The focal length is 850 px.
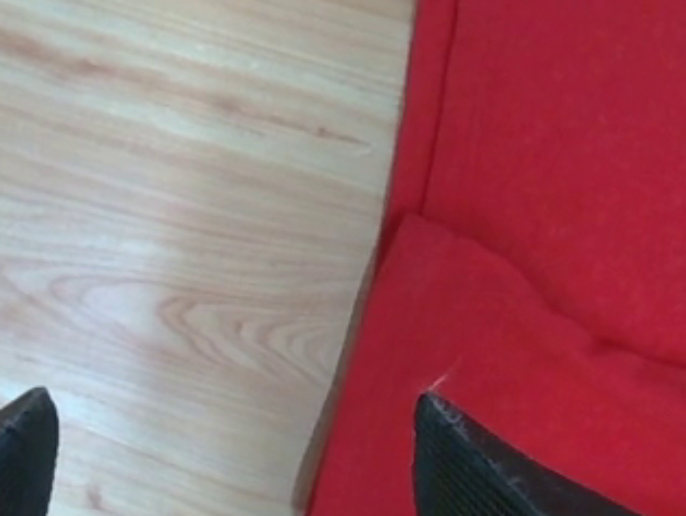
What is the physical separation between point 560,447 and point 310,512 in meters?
0.104

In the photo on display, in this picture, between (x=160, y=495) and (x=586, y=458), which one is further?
(x=586, y=458)

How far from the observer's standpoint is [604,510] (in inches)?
3.79

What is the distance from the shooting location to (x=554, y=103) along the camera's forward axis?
0.346 meters

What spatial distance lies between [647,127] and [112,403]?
0.236 m

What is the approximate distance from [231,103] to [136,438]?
0.136m

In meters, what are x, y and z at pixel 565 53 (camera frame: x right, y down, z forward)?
(0.085, -0.079, 0.346)

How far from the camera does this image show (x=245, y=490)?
331 mm

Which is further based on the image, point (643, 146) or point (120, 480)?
point (643, 146)

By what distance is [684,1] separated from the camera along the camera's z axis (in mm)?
353

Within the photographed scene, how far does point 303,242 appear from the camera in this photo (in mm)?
332

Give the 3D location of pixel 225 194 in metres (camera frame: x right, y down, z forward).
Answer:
(-0.046, -0.024, 0.327)

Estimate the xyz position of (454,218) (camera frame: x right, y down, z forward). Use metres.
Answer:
(0.042, -0.015, 0.341)

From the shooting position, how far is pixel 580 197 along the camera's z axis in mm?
348

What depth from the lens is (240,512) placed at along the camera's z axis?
13.02 inches

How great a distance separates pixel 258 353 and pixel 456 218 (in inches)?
3.68

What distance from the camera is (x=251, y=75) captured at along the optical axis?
1.076 ft

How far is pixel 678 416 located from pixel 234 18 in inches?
9.30

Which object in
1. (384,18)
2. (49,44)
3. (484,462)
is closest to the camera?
(484,462)

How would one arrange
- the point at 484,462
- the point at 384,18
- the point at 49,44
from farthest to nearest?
1. the point at 384,18
2. the point at 49,44
3. the point at 484,462

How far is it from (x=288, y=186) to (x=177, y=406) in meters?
0.096

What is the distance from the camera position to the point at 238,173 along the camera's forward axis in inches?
12.90
